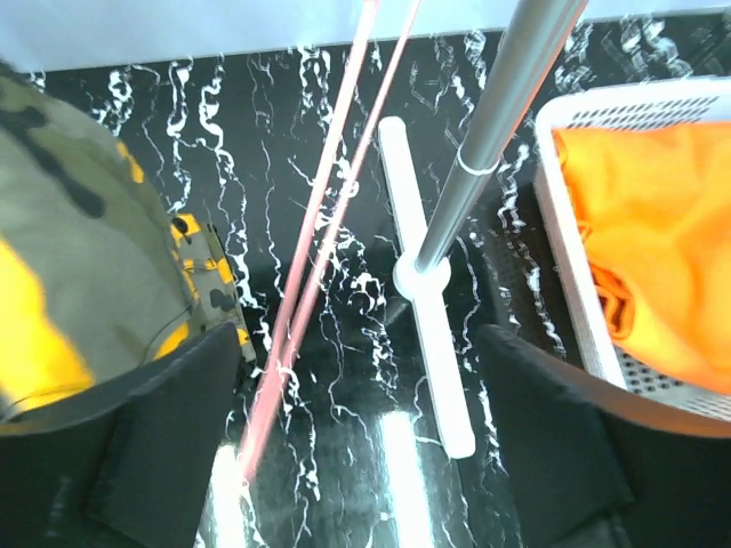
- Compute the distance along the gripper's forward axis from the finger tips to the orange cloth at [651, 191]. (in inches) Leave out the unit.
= 10.8
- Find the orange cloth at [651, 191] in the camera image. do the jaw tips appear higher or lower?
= lower
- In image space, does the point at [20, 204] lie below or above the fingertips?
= above
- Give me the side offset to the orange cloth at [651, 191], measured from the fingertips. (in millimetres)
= right by 286
